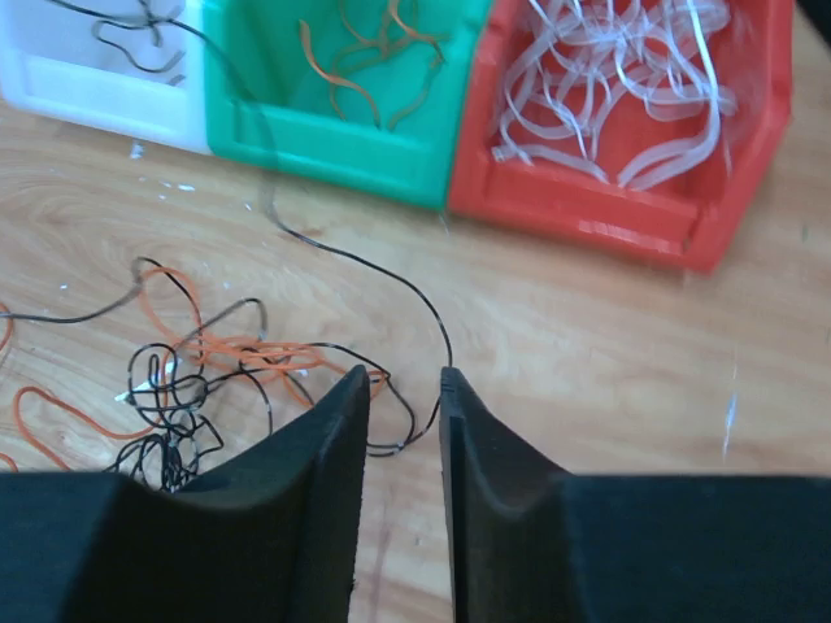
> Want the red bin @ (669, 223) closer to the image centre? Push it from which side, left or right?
right
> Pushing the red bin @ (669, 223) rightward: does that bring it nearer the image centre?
no
